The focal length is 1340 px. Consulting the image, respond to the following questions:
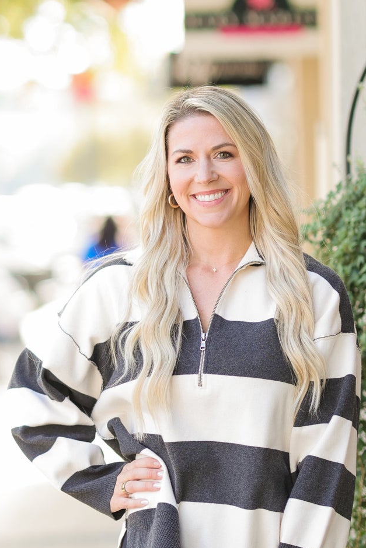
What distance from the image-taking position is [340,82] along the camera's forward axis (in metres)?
3.72

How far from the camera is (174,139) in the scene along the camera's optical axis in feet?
8.66

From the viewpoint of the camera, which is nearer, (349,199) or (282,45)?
(349,199)

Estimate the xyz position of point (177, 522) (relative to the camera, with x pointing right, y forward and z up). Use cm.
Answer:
(-1, 248, -46)

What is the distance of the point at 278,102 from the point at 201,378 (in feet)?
63.7

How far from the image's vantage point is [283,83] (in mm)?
17886

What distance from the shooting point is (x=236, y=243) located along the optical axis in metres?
2.65

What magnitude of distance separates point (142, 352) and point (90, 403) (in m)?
0.25

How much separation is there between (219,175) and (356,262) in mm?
560

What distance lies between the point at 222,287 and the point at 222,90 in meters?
0.38

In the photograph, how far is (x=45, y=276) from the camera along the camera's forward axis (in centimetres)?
2663

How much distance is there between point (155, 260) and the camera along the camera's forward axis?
8.60ft

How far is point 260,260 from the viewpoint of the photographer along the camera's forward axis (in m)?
2.58

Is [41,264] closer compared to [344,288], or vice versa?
[344,288]

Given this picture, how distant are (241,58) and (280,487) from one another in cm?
665

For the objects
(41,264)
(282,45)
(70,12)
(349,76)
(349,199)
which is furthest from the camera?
(41,264)

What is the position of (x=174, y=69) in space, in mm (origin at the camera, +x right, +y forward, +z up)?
(-61, 9777, 1482)

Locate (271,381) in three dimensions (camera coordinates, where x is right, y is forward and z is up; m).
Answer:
(0.16, 2.48, -0.20)

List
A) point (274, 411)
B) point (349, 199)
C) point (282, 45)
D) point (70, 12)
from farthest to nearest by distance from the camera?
point (70, 12) → point (282, 45) → point (349, 199) → point (274, 411)

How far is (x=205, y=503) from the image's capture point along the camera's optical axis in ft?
8.18

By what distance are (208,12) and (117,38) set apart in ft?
52.7

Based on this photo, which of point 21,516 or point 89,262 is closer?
point 89,262

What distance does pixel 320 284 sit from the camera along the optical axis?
2.56 metres
